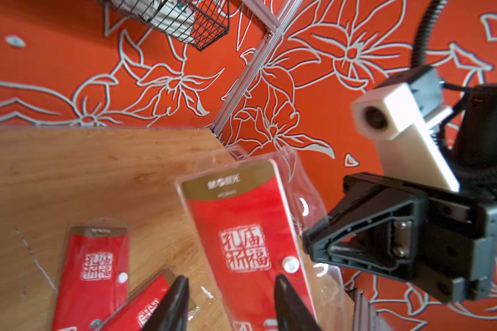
The red card @ (x=93, y=288) closer than 10 cm to the fingertips?
No.
